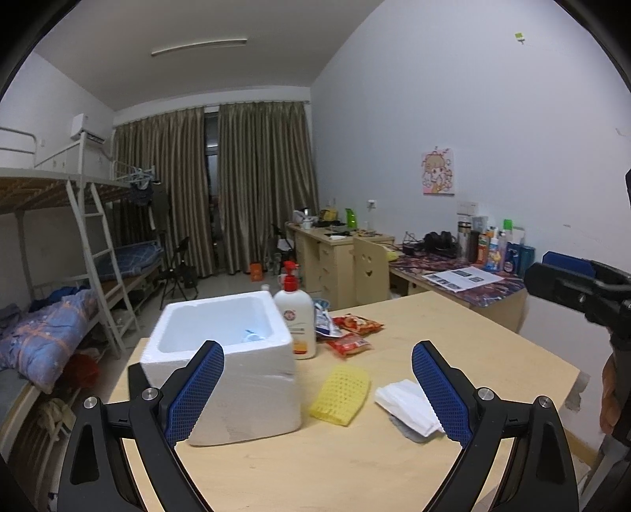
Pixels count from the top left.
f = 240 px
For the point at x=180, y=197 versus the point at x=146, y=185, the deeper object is the point at x=180, y=197.
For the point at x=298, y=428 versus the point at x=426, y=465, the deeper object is the point at x=298, y=428.
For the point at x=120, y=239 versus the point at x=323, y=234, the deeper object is the point at x=120, y=239.
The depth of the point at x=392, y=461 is 0.23 m.
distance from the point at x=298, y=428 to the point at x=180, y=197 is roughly 3.69 m
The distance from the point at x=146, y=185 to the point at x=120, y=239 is 1.45 m.
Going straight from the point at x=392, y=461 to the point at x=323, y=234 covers 2.05 m.
